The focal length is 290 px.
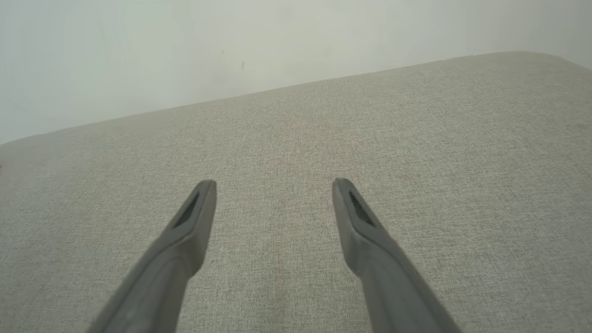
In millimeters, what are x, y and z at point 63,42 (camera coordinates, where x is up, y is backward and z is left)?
(268, -600, 499)

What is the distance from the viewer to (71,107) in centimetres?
68.0

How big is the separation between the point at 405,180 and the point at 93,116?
2.476 feet

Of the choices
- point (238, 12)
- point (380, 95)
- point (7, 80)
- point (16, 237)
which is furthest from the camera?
point (7, 80)

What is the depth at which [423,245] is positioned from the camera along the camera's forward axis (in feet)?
0.620

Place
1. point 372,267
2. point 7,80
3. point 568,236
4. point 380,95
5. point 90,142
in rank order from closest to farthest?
point 372,267
point 568,236
point 380,95
point 90,142
point 7,80

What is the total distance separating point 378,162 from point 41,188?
0.373 metres

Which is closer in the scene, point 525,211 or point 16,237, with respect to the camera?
point 525,211

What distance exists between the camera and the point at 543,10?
0.550m

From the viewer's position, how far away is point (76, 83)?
0.648 m

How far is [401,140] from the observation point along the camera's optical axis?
0.895 feet

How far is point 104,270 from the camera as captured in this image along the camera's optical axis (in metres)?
0.214

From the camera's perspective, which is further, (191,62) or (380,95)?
(191,62)

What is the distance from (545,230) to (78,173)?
441 millimetres

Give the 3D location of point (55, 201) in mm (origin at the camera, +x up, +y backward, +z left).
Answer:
(-37, -290, 254)

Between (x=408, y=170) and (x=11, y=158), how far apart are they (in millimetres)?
575

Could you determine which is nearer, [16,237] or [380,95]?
[16,237]

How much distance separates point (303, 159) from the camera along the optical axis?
0.273m

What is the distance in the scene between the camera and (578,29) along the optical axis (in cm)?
56.4

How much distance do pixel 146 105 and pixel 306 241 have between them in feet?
2.041

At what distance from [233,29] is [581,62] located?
71.4cm

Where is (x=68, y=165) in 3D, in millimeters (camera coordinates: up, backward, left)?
(2, -352, 289)

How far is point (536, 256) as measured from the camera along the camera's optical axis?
0.172 m
